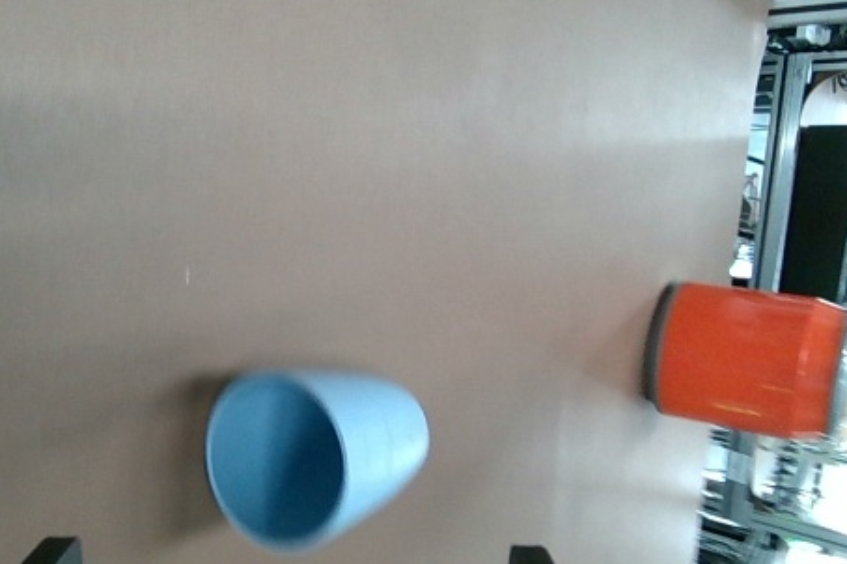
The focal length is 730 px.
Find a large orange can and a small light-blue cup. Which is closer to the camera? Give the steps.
Large orange can: at (743, 359), depth: about 83.8 cm
Small light-blue cup: at (312, 451), depth: about 37.4 cm
Comparison: 37.4 < 83.8
Closer: small light-blue cup
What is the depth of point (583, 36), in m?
0.616
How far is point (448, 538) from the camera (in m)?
0.550
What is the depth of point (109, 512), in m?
0.301
